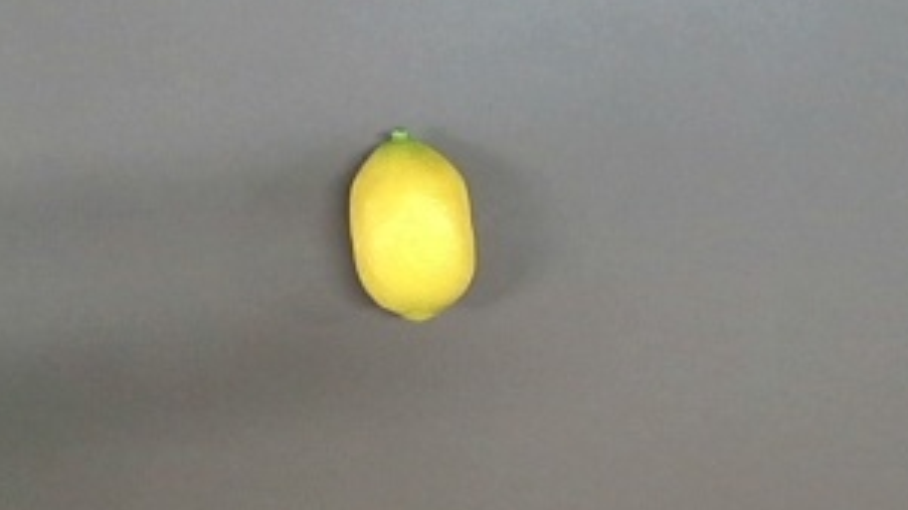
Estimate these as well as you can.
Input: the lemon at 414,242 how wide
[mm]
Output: 56 mm or so.
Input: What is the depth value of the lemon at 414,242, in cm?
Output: Somewhere near 54.1 cm.
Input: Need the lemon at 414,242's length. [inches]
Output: It measures roughly 3.6 in.
